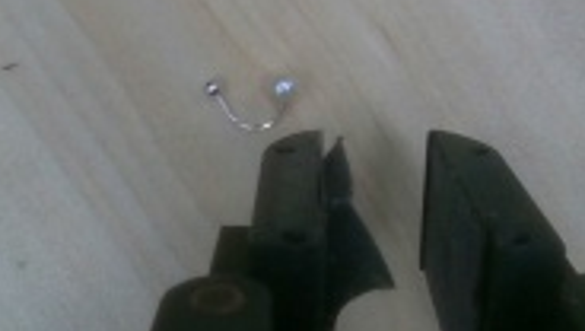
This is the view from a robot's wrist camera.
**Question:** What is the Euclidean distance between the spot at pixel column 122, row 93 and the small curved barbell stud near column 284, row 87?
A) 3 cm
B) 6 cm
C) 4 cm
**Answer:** A) 3 cm

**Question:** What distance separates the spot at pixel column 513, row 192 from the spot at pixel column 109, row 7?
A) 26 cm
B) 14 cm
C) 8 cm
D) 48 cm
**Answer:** C) 8 cm

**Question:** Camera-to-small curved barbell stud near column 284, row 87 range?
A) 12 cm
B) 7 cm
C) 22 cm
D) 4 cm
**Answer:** A) 12 cm

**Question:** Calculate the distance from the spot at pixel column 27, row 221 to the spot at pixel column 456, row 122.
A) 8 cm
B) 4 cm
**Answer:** A) 8 cm

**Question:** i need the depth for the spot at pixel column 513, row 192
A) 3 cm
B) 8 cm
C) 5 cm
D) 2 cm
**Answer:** B) 8 cm

